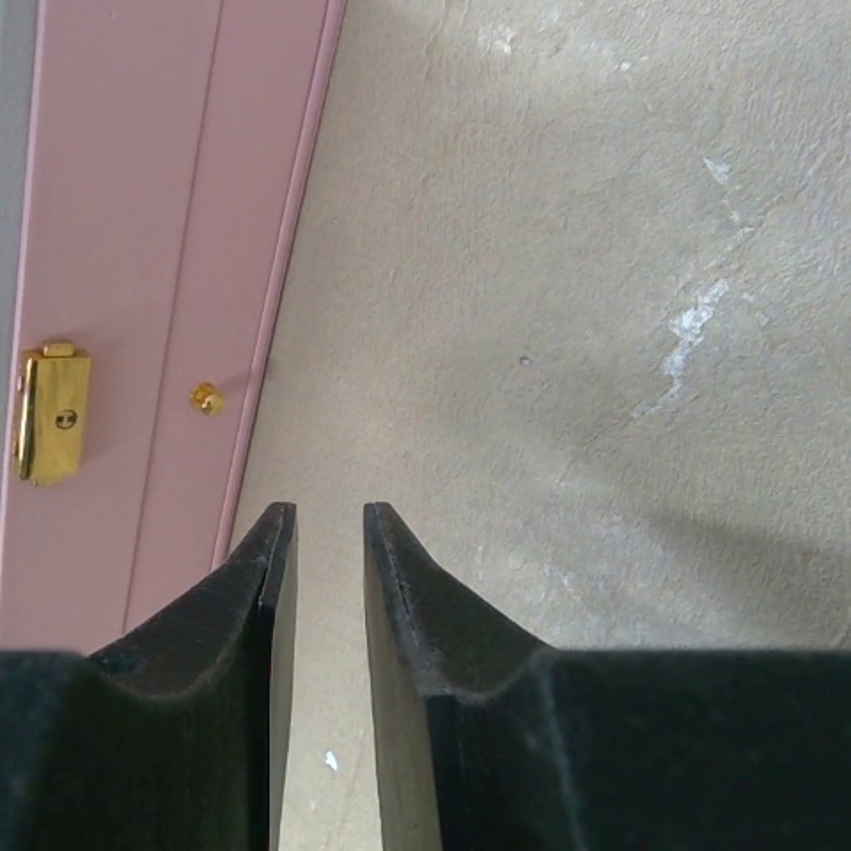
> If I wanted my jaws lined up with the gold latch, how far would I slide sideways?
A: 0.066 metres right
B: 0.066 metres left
B
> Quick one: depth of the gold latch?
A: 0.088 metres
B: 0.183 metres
B
